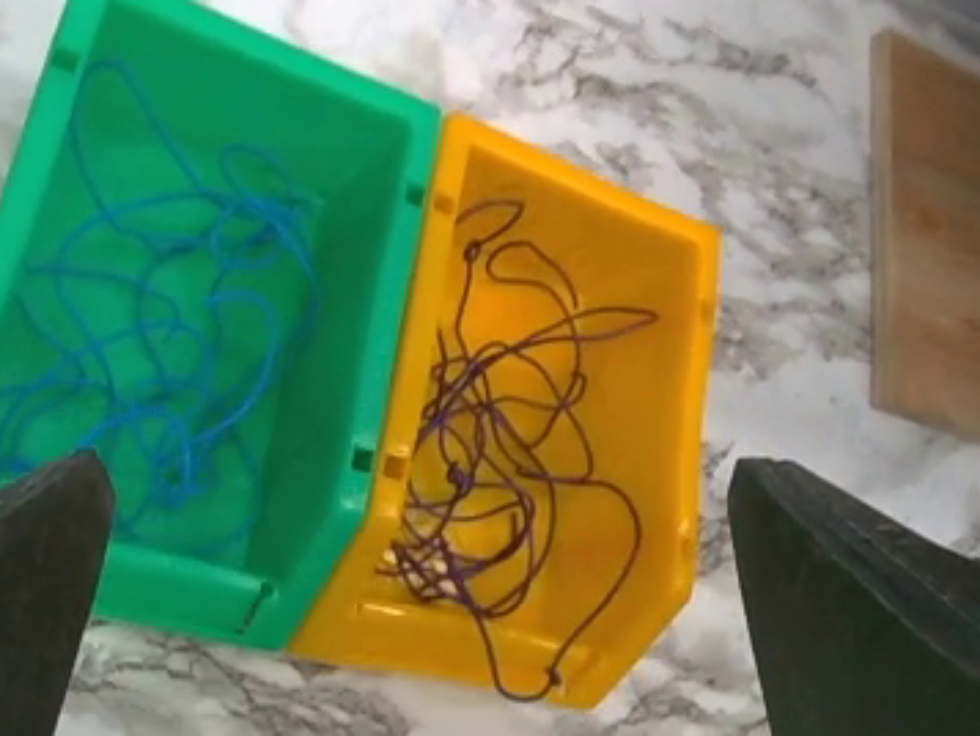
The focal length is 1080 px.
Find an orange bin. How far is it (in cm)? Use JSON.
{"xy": [624, 251], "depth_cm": 41.2}
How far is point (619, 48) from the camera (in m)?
0.514
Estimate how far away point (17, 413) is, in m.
0.345
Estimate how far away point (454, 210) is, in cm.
35.0
